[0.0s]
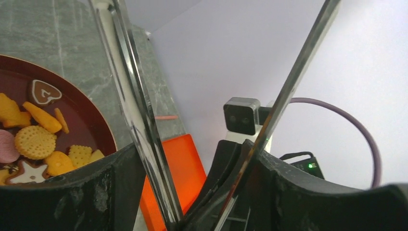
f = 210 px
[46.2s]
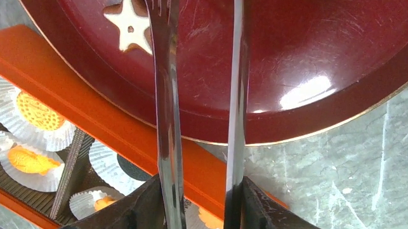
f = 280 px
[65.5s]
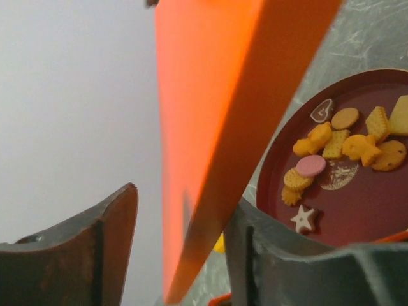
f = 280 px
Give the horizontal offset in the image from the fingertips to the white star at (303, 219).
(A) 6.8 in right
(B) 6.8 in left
(A) 6.8 in right
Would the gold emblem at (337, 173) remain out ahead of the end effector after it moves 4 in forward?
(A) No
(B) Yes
(B) Yes
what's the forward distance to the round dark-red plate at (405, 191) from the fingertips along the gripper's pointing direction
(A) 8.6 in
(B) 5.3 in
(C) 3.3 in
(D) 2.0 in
(C) 3.3 in
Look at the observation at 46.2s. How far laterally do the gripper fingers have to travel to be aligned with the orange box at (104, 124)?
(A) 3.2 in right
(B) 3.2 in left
(B) 3.2 in left
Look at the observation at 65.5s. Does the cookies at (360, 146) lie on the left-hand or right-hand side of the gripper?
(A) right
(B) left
(A) right
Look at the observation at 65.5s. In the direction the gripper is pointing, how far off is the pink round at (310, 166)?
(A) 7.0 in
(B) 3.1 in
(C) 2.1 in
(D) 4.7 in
(A) 7.0 in
